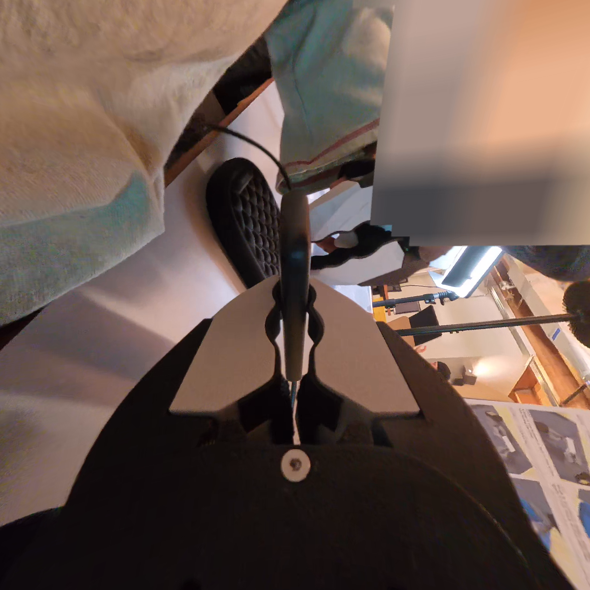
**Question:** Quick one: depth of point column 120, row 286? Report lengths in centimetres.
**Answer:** ~13.7 centimetres

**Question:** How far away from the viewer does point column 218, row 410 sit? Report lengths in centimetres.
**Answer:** ~6.4 centimetres

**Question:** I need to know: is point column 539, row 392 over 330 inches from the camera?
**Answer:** no

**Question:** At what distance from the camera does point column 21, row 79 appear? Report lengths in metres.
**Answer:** ~0.073 metres

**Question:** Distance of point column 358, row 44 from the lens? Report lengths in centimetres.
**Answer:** ~16.9 centimetres

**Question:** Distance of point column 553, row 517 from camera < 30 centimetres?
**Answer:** no

